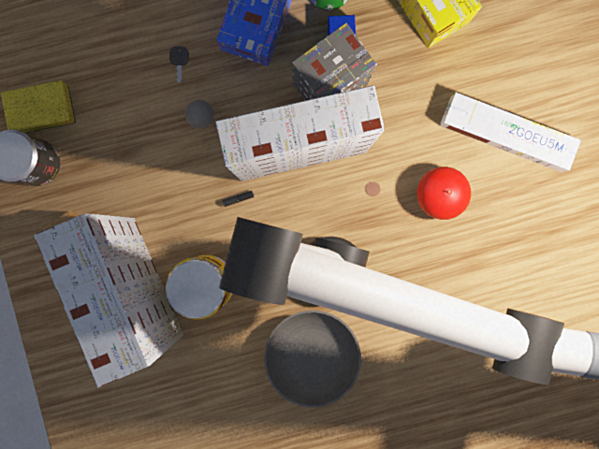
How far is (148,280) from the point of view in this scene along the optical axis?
118.0 centimetres

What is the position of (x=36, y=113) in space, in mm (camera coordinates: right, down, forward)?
(-357, -151, 1237)

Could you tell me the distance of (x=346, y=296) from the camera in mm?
958

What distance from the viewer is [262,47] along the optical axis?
120.5cm

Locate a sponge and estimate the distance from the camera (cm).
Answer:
(38, 107), 123.7 cm

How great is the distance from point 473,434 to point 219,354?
1.219 ft

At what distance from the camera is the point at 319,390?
49.52 inches

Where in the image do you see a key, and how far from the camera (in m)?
(179, 59), 1.271 m

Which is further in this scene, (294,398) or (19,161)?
(294,398)

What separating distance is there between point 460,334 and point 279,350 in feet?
1.043

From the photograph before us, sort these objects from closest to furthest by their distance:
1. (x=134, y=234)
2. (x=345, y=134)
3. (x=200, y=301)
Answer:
(x=345, y=134) < (x=200, y=301) < (x=134, y=234)

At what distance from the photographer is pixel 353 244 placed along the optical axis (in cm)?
124.0

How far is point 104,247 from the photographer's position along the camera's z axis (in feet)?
3.290

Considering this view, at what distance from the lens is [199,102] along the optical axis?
124.0 centimetres

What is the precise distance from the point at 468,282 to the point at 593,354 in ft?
0.764

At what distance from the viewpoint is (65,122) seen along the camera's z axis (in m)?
1.245

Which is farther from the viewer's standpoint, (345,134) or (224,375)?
(224,375)

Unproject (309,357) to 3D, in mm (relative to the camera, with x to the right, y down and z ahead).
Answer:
(14, 186, 1266)

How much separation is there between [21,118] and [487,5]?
664 mm
